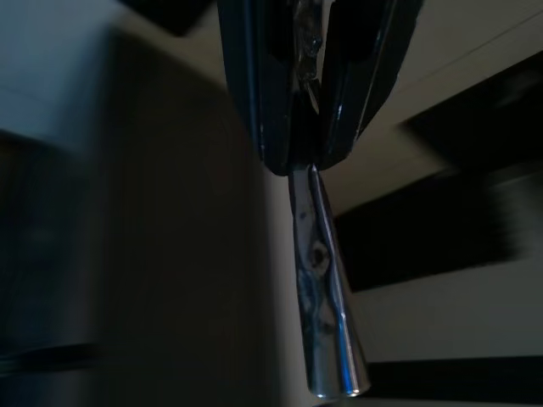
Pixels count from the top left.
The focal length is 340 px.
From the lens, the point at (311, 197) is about 4in away.
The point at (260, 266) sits 33in from the camera.
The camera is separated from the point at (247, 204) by 34in.
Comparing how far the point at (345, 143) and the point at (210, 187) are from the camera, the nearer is the point at (345, 143).
